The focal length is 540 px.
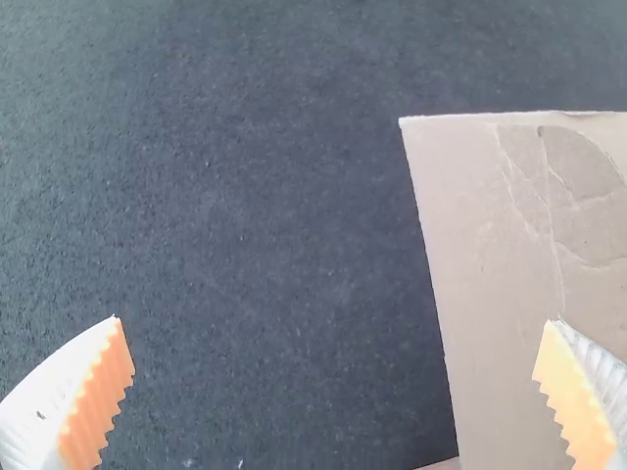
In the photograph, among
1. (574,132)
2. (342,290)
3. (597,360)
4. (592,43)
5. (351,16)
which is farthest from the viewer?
(592,43)

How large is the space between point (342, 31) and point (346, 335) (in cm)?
20.3

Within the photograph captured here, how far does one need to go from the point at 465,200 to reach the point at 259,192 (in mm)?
136

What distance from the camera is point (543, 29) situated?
0.375 m

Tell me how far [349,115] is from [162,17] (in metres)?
0.154

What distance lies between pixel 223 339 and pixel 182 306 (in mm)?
27

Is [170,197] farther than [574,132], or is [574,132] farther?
[170,197]

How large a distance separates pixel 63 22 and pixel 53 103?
0.272 feet

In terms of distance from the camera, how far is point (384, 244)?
0.935 ft

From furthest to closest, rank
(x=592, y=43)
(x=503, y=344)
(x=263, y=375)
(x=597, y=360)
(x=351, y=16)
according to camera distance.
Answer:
(x=592, y=43), (x=351, y=16), (x=263, y=375), (x=503, y=344), (x=597, y=360)

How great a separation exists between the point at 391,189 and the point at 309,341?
3.80 inches

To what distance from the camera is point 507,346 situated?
0.169m

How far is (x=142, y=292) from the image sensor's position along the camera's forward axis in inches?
10.15

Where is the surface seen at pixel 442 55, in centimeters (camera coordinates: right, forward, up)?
(7.1, 34.4, 13.0)

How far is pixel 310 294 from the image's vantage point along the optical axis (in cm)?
27.0

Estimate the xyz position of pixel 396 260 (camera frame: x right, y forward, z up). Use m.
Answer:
(0.030, 0.282, -0.008)

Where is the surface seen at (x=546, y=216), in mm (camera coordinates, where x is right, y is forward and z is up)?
(75, 183, 10)

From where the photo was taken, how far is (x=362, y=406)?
0.252 metres

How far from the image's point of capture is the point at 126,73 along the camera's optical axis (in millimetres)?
307

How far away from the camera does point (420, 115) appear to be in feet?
1.053

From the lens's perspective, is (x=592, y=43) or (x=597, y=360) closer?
(x=597, y=360)

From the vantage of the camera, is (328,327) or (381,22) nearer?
(328,327)

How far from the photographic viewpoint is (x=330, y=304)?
10.60 inches
